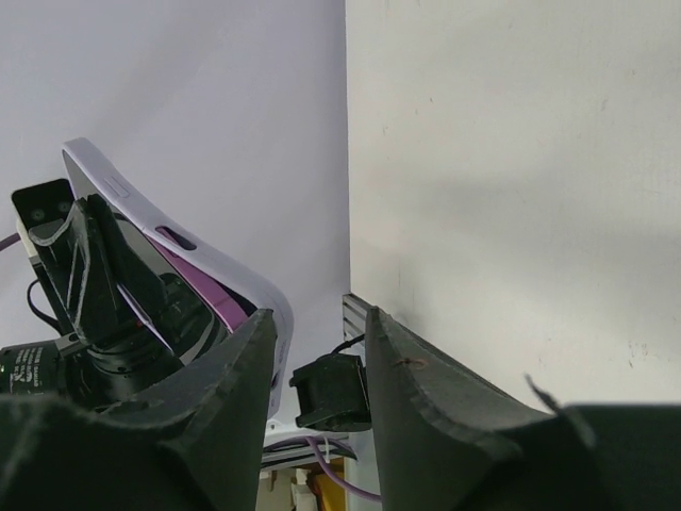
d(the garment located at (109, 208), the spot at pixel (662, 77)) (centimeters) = no garment visible
the case located at (193, 249) to the spot at pixel (75, 146) dist (centimeters) = 8.9
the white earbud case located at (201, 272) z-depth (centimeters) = white earbud case not found
the spot at pixel (540, 202) z-depth (centimeters) = 34.5
sensor-to-spot at pixel (212, 20) distance (centimeters) = 71.3
